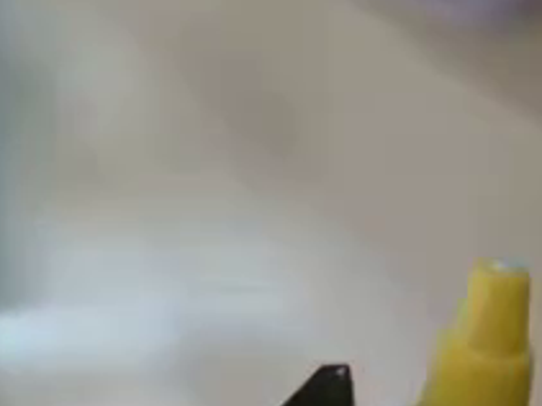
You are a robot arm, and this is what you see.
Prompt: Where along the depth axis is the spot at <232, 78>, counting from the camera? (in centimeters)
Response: 21.5 cm

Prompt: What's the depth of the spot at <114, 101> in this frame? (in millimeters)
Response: 271 mm

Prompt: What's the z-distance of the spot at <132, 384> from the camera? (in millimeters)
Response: 290 mm

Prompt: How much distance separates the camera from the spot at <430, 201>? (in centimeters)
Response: 16.3 cm

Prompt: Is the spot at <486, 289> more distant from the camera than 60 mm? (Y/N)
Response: Y

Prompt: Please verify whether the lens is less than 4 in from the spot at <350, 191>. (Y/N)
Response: N

